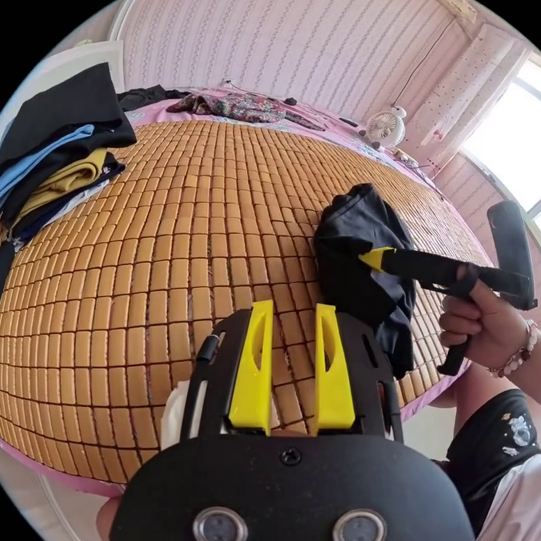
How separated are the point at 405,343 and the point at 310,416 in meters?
0.164

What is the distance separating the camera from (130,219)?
0.934 ft

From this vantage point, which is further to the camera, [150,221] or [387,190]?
[387,190]

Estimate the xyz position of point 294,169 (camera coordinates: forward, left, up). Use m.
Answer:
(0.501, -0.058, 0.273)

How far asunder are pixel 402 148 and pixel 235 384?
2.524m

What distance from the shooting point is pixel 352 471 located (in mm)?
31

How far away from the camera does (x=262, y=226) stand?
0.329 m

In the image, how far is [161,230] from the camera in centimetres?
27.9

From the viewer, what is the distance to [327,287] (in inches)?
10.16

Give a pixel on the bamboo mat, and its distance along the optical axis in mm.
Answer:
[170, 239], 272 mm

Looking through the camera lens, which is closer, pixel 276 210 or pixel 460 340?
pixel 460 340

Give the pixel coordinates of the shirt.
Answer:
[362,267]

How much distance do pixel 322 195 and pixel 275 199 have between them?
138 millimetres

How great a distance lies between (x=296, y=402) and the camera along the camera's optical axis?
0.606 feet

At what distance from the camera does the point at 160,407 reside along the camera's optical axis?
15.3 cm

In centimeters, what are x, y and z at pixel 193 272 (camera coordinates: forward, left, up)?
(25.0, 10.1, -0.1)

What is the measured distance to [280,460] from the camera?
1.48 inches

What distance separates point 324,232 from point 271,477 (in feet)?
0.966
